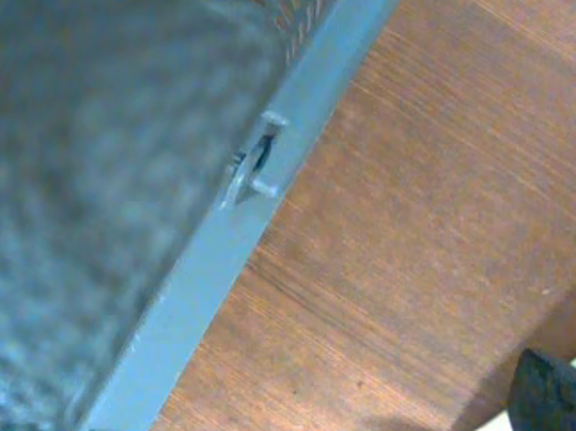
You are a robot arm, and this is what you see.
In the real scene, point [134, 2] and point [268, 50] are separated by 10.5 cm, point to point.
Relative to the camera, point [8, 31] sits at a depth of 40.1 cm.
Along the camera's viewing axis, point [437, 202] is 44.9 cm out.
